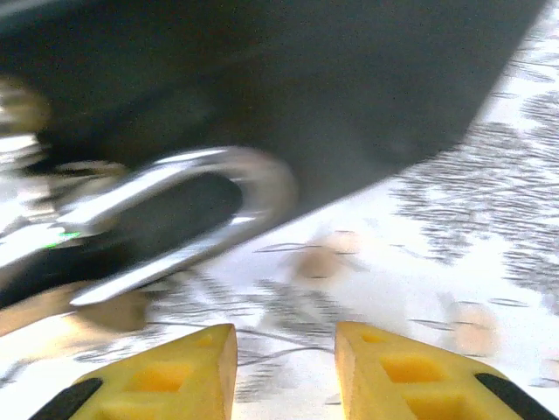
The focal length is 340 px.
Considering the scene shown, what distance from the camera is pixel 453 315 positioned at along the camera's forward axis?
3.85 inches

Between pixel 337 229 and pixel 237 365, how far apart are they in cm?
5.1

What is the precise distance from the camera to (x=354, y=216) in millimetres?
114

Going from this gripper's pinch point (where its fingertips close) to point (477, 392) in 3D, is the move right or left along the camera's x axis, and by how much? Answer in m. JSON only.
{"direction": "right", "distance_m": 0.032}

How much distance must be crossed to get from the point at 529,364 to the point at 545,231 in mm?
41

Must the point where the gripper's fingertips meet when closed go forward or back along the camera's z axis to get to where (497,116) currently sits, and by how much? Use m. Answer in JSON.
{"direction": "forward", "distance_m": 0.033}

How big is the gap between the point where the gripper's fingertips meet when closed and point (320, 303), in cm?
1.6

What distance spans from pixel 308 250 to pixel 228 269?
2.6cm

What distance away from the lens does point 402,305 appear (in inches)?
3.94

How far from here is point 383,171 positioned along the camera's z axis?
109 mm

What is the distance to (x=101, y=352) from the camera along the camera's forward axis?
10.1 cm

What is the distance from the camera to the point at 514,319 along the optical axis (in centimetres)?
9.6

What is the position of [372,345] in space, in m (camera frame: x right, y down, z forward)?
(0.020, 0.030, 0.076)

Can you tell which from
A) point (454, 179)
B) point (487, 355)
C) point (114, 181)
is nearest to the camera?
point (114, 181)

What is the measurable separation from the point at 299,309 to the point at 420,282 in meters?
0.038

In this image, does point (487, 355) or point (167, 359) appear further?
point (487, 355)

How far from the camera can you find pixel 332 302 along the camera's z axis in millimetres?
102

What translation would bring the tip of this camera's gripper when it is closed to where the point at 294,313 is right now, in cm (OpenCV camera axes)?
(0.3, -0.5, 0.9)

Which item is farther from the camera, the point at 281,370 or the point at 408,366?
the point at 281,370

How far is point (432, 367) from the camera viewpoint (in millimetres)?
69

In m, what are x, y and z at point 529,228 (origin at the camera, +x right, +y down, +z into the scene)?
(0.078, 0.006, 0.107)

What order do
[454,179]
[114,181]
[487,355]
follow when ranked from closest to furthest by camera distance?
[114,181]
[487,355]
[454,179]

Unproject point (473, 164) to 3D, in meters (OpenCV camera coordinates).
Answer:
(0.067, -0.016, 0.119)

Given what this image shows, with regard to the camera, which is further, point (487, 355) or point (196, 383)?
point (487, 355)

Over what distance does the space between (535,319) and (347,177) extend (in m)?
0.067

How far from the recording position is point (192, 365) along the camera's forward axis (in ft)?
0.228
